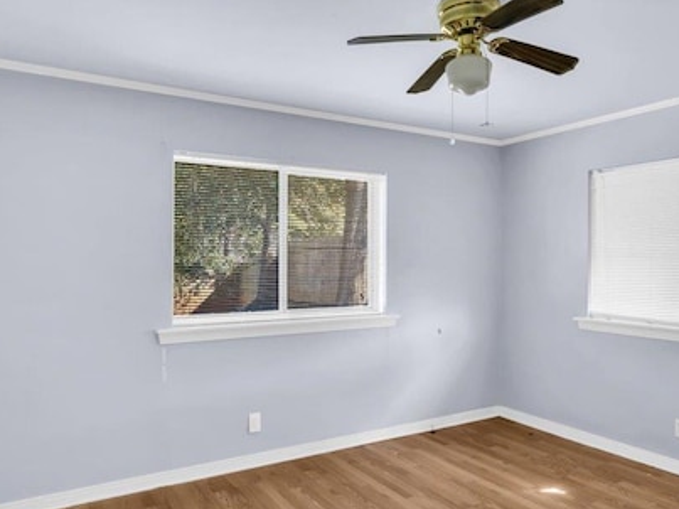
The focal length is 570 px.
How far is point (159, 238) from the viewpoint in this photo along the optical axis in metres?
3.63

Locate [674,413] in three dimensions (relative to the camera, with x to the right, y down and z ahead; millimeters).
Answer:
(2244, 1065, 3652)

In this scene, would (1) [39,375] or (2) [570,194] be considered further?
(2) [570,194]

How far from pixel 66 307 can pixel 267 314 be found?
4.18 feet

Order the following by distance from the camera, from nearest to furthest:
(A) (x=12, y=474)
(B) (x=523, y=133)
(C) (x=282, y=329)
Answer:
(A) (x=12, y=474) → (C) (x=282, y=329) → (B) (x=523, y=133)

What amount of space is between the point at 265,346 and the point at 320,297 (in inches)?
24.0

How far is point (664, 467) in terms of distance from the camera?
12.1 feet

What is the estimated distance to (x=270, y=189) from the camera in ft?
13.5

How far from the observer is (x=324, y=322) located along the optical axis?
417 centimetres

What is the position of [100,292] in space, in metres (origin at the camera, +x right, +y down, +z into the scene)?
(-1.40, 0.23, 3.46)

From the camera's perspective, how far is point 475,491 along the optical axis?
136 inches

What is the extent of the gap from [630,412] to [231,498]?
279 centimetres

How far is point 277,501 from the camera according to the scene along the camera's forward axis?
3.37 meters

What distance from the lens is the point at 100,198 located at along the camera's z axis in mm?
3471

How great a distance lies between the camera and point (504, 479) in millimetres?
3625

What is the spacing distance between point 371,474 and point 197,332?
148cm

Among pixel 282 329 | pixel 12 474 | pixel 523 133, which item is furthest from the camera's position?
pixel 523 133

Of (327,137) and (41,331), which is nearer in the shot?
(41,331)

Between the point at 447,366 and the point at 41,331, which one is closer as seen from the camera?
the point at 41,331

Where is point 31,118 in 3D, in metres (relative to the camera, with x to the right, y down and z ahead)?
(-1.70, -0.75, 3.31)

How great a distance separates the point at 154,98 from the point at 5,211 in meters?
1.07

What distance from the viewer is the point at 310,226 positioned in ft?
14.1

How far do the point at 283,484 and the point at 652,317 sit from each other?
2.77 meters
